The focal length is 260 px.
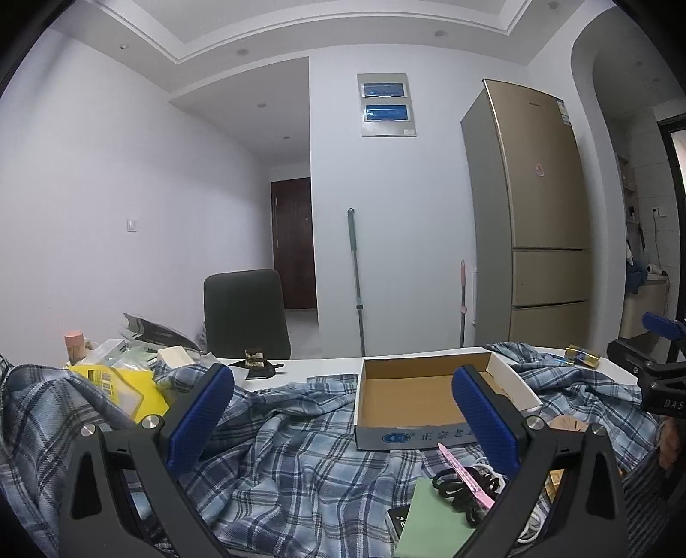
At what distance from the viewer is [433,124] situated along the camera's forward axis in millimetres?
1316

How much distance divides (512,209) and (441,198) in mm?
549

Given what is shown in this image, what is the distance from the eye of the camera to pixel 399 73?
126.9 cm

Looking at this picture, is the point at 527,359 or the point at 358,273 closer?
the point at 527,359

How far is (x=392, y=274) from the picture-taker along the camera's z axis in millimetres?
1480

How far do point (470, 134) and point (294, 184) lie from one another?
3.32 metres

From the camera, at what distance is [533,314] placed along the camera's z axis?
941 mm

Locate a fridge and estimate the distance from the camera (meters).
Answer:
(536, 223), 0.880 meters

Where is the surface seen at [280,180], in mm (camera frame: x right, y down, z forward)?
(-1044, -1822, 4032)

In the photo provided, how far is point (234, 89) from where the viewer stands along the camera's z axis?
63.54 inches

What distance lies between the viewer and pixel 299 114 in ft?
7.67

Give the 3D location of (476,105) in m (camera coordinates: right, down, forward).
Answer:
(0.686, -0.945, 0.980)

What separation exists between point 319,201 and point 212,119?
6.097 ft

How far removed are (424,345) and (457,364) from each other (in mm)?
1153

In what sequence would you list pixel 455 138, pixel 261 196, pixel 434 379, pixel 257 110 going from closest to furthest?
1. pixel 434 379
2. pixel 455 138
3. pixel 257 110
4. pixel 261 196

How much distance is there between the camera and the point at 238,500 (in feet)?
0.56

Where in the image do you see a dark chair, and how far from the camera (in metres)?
(245, 313), 1.077 metres

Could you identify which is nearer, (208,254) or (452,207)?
(452,207)

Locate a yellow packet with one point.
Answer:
(116, 386)

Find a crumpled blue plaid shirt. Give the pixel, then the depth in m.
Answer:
[292,447], 0.271 m

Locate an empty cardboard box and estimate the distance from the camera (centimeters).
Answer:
(425, 399), 36.2 centimeters

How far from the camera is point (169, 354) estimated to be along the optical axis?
393 mm

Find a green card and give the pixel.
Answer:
(433, 524)
